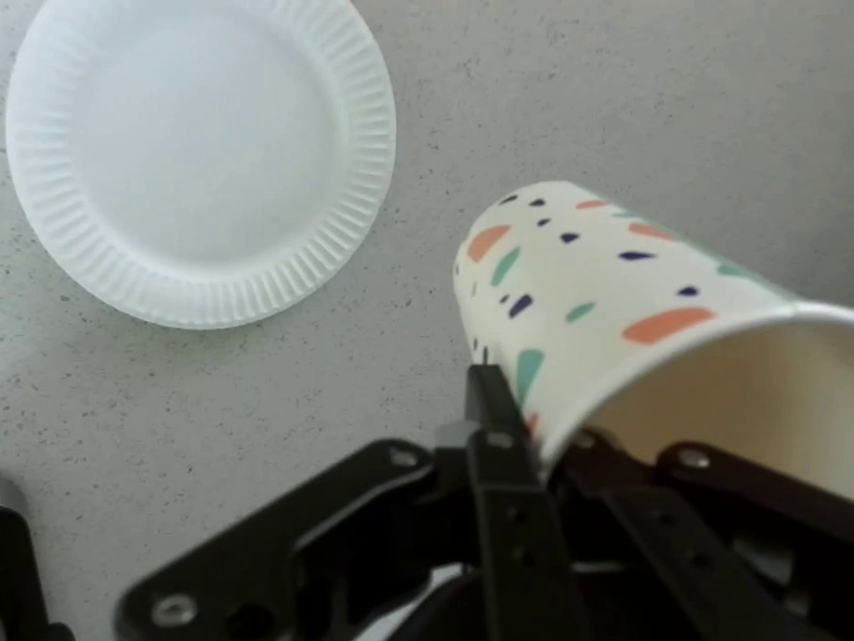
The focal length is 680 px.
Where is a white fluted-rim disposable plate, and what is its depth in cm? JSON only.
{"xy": [210, 131], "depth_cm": 40.0}
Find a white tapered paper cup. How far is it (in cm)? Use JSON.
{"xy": [591, 271], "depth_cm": 14.8}
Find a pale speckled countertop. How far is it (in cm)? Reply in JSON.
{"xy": [294, 401], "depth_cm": 52.6}
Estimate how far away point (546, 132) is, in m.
0.519
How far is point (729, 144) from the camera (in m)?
0.628
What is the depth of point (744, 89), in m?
0.602
